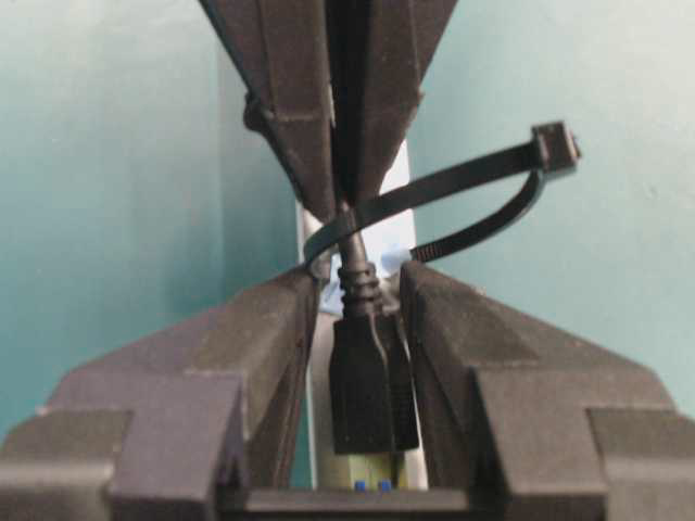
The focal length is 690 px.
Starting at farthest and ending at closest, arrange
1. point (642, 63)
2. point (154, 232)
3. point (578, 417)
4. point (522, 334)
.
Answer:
point (642, 63) > point (154, 232) > point (522, 334) > point (578, 417)

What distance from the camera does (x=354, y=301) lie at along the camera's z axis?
0.519ft

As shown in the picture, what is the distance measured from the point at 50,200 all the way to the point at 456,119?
0.403 feet

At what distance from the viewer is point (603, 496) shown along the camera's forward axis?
0.06 meters

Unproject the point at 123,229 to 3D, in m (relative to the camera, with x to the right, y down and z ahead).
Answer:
(-0.061, -0.008, 0.199)

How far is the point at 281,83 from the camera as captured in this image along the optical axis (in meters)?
0.12

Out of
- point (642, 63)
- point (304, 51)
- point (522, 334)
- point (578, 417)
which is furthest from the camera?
point (642, 63)

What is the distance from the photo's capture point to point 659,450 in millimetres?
67

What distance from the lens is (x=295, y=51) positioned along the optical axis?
117 mm

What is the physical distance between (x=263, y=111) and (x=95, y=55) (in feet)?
0.35

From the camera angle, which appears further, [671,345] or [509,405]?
[671,345]

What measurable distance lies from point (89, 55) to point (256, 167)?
0.06 metres

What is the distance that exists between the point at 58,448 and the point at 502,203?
163 millimetres

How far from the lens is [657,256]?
0.677 ft

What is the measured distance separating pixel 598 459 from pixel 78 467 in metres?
0.05

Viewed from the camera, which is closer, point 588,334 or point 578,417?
point 578,417

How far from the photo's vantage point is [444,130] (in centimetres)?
21.1

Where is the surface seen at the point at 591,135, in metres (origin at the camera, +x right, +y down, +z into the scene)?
(0.079, -0.037, 0.213)

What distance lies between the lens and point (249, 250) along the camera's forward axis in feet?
0.66

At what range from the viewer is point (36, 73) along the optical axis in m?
0.21

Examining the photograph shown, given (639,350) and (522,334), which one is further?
(639,350)

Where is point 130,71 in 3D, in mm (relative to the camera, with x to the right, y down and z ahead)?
(-62, -56, 209)
